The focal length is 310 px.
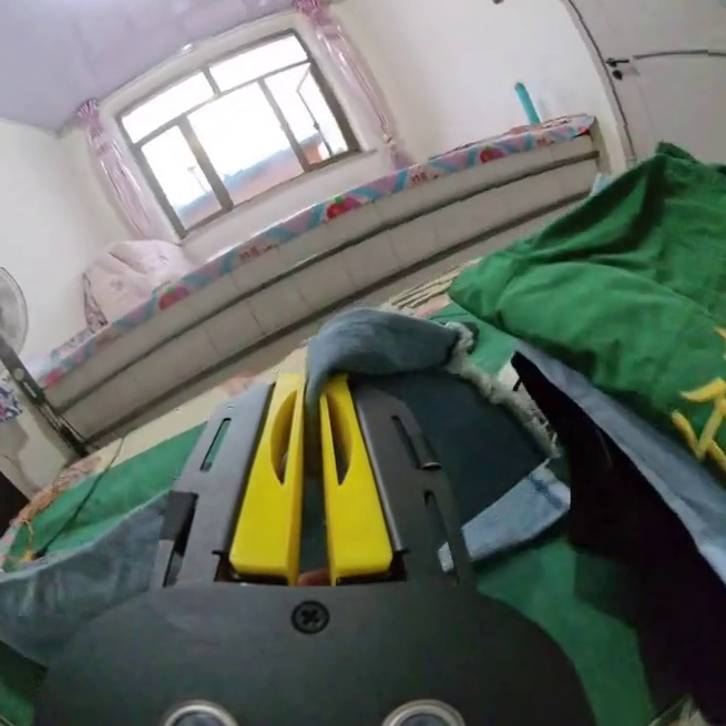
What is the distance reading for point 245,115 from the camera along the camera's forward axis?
2915 millimetres

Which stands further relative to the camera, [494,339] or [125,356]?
[125,356]

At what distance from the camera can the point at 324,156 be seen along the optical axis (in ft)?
11.196

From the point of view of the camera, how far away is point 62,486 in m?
0.884

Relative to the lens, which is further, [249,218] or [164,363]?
[249,218]

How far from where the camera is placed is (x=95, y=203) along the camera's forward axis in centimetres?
252.3

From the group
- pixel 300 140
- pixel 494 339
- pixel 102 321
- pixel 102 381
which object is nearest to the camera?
pixel 494 339

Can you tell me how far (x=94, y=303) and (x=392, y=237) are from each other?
2644 mm

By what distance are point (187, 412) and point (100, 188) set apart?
3.640 m

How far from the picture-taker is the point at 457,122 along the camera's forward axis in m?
2.731

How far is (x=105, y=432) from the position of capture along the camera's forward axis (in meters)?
1.517

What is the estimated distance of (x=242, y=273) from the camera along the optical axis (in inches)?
58.19

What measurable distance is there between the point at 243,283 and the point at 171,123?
10.545 feet

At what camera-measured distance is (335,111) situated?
125.60 inches

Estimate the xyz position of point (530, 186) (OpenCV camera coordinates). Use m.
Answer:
(1.124, -1.146, 1.715)

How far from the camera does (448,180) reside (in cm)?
156.8

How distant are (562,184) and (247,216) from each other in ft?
10.472

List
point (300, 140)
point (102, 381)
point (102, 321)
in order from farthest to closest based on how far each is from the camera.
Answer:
point (300, 140) > point (102, 321) > point (102, 381)

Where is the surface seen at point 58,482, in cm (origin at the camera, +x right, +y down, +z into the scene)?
(-142.8, 56.0, 92.7)

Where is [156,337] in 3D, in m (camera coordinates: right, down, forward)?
(-1.139, -0.155, 1.469)

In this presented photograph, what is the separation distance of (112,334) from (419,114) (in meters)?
3.948

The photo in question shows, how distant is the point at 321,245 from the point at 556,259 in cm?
136.9

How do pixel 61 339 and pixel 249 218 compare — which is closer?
pixel 61 339
